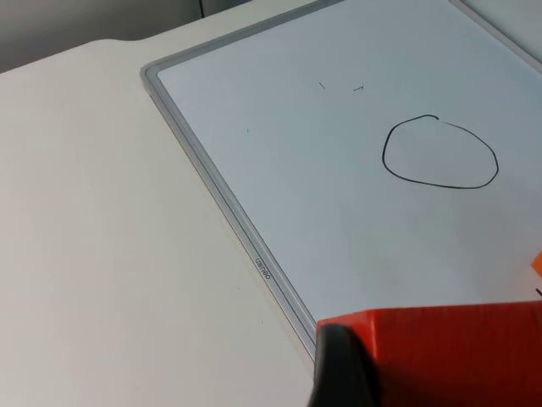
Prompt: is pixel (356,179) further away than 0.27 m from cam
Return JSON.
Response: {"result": true}

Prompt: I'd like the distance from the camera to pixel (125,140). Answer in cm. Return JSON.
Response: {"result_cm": 53.3}

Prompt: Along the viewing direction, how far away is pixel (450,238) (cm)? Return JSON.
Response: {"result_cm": 45.4}

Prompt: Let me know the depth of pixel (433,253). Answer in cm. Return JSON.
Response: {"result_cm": 44.7}

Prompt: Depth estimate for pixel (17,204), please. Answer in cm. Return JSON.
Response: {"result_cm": 49.2}

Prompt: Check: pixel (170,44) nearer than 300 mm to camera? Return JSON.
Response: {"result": false}

